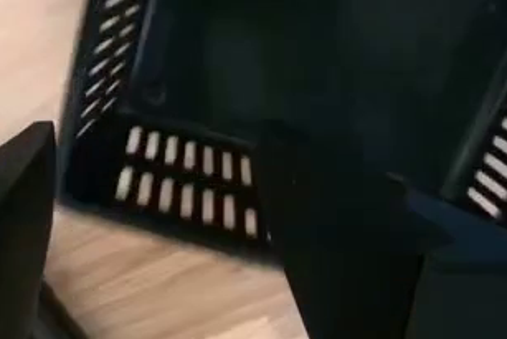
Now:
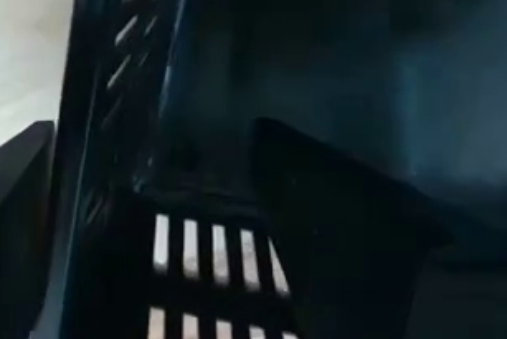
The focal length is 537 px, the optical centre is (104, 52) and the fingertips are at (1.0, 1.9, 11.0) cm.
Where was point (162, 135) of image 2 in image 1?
[136, 76]
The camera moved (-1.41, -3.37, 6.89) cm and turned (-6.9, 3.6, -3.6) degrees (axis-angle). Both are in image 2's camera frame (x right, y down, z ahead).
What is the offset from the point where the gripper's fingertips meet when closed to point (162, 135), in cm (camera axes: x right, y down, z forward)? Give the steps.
Same point in image 1: (136, 76)
Lens distortion: small
Corrected for the turn = (136, 76) rotated by (6.9, -3.6, 3.6) degrees = (103, 12)
Parallax in y = 12 − 135 = -123 px
Pixels from centre = 12 − 52 = -40 px
Depth = (focal length × move down − pixels from centre × move ahead) / parallax = (537 × (-3.37) − (-40) × 6.89) / (-123) = (-1809.69 − (-275.6)) / (-123) = -1534.09 / (-123) = 12.5 cm
Right of the camera = (x − centre x) × depth / focal length = (162 − 104) × 12.5 / 537 = 1.4 cm
Down from the camera = (y − centre y) × depth / focal length = (135 − 52) × 12.5 / 537 = 1.9 cm
From the fingertips = (right, down, depth) − fingertips = (1.4, 1.9, 12.5) − (1.0, 1.9, 11.0) = (0.4, 0.0, 1.5) cm
If I closed now, would that point be between the fingertips? maybe
